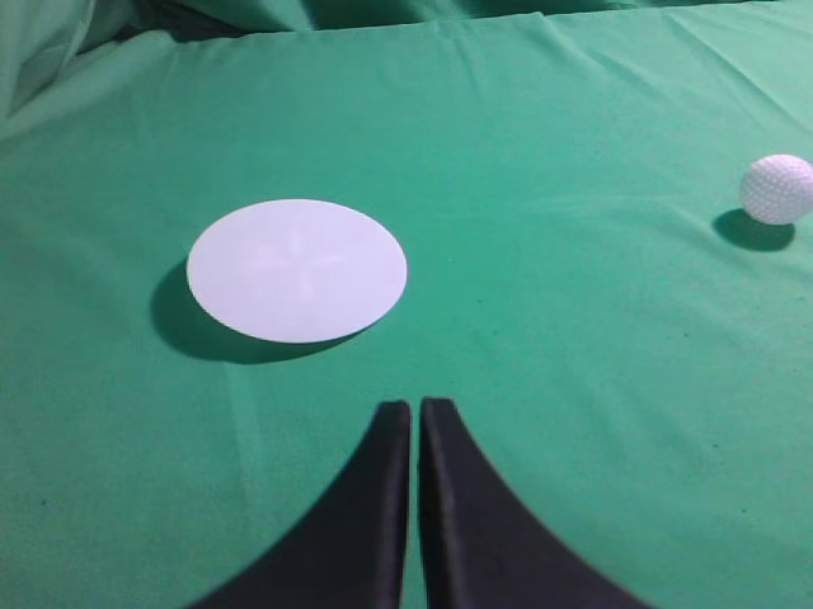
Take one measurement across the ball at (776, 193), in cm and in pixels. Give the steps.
Physical span: about 3.9 cm
Edges: (776, 155), (776, 223)
Span in pixels = 223 - 155 = 68 px
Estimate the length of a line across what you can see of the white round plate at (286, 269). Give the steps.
Physical span: about 11.9 cm
Edges: (187, 271), (407, 271)
Span in pixels = 407 - 187 = 220 px
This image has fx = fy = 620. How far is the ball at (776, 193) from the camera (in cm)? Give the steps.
Distance from the camera = focal length * physical span / span in pixels = 620 * 3.9 / 68 = 35.6 cm
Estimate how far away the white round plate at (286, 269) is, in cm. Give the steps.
Distance from the camera = focal length * physical span / span in pixels = 620 * 11.9 / 220 = 33.5 cm
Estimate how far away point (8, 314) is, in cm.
33.7
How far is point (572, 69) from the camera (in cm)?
56.5
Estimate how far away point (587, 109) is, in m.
0.502
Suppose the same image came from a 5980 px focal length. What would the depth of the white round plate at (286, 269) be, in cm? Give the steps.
Distance from the camera = focal length * physical span / span in pixels = 5980 * 11.9 / 220 = 323.5 cm
